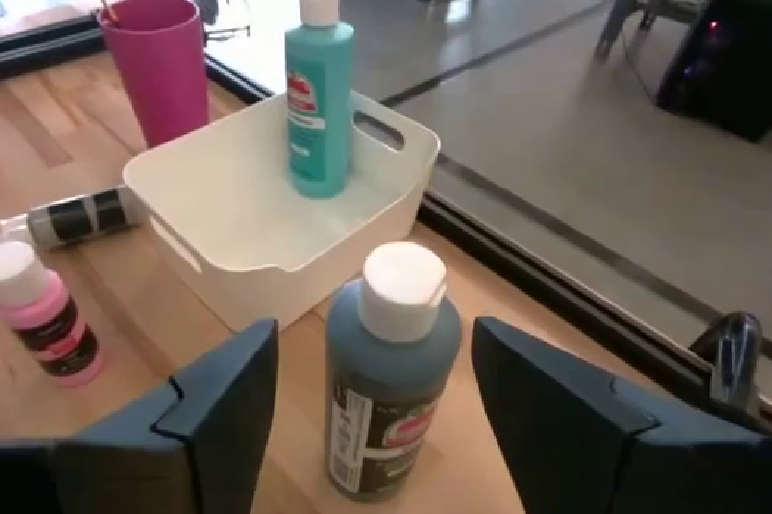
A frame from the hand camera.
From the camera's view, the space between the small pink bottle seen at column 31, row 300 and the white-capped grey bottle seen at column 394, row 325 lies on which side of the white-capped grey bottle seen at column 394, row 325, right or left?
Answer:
left
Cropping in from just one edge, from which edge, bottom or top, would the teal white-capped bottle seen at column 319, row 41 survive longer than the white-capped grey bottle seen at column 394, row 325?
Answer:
bottom
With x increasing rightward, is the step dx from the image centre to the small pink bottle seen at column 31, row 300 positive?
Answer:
no
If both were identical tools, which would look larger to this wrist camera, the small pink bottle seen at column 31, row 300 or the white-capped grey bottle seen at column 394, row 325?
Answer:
the white-capped grey bottle
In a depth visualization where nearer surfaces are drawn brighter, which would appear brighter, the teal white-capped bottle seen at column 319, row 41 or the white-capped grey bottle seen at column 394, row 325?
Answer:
the white-capped grey bottle
